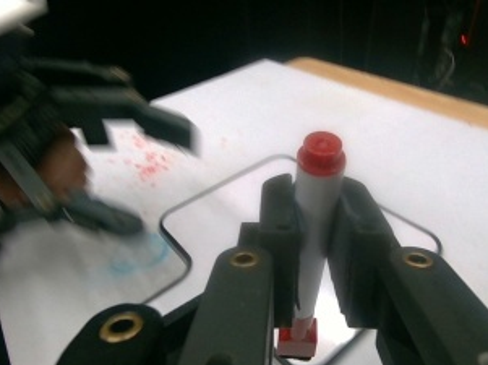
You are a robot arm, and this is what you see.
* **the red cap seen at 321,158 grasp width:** 1.0 cm
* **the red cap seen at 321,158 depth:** 8.3 cm
